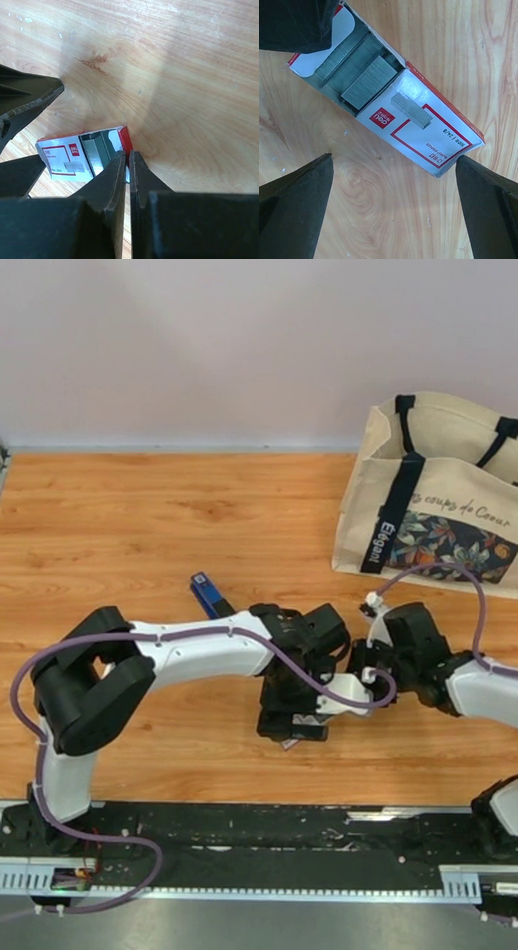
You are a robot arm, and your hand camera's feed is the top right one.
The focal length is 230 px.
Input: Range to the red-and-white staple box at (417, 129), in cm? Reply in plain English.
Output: 12.6 cm from the camera.
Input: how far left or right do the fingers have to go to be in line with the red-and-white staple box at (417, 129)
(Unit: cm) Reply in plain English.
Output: It's 1.3 cm right.
